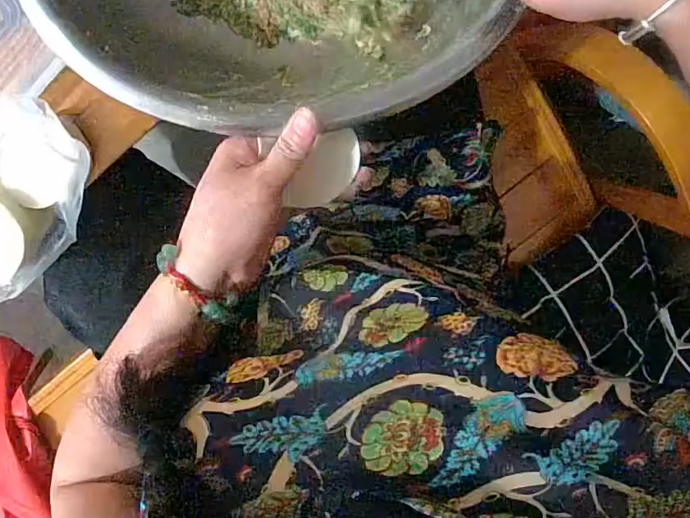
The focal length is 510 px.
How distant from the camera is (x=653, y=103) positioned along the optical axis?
1.544 ft

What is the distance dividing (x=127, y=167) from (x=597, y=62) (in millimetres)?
556

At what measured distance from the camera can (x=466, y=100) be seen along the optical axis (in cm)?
47.5

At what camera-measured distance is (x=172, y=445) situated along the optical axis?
23.4cm

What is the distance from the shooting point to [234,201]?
291 millimetres

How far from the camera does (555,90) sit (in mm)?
611

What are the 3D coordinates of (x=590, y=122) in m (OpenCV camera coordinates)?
(0.340, -0.188, 0.628)

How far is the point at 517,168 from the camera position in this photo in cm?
62.4

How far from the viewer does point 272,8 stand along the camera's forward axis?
1.248 feet

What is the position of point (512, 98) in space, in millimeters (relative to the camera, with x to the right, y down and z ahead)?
(214, -204, 601)

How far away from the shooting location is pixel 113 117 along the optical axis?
1.332 ft

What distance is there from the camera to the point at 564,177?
63.4 cm

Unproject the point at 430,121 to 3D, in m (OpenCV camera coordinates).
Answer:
(0.080, -0.128, 0.460)
